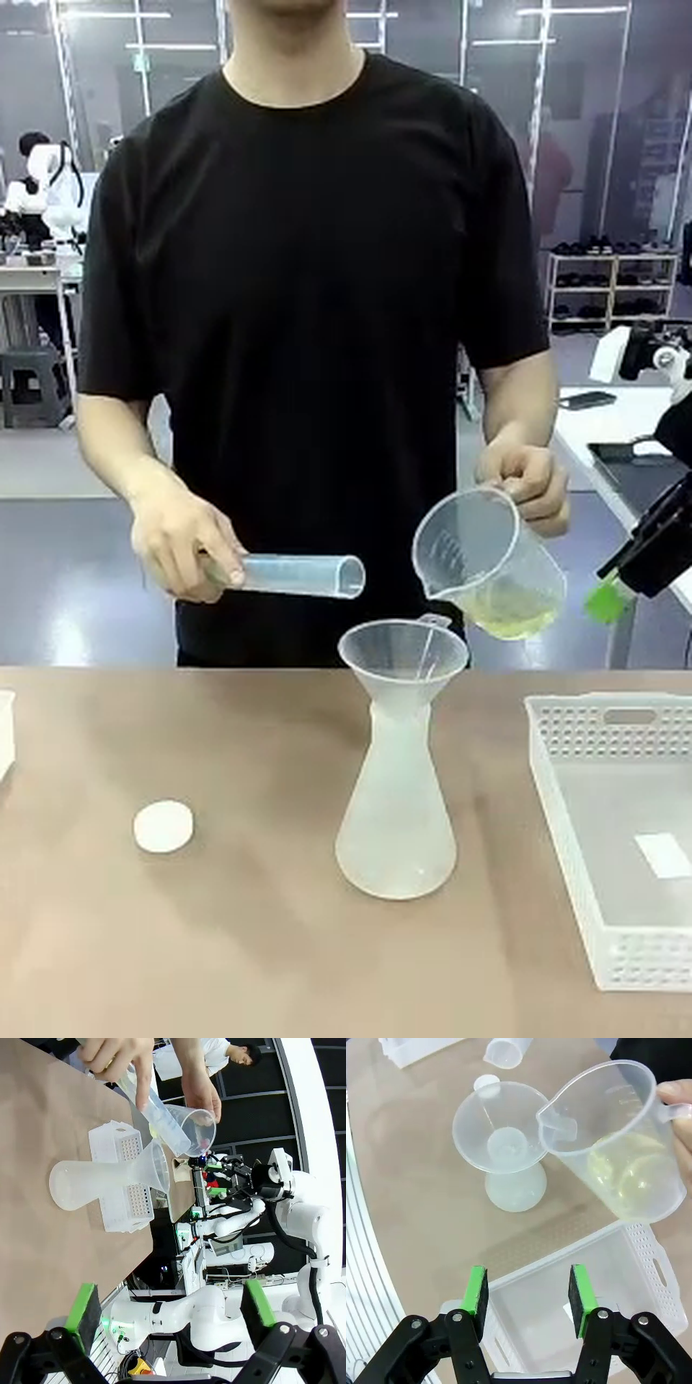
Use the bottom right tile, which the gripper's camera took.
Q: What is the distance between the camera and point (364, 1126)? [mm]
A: about 496 millimeters
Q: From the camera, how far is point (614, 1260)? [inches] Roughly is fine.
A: about 17 inches
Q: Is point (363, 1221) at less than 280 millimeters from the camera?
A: nope
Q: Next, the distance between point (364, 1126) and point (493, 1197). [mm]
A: about 355 millimeters
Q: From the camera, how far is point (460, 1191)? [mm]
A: about 456 millimeters
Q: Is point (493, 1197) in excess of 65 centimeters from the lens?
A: nope
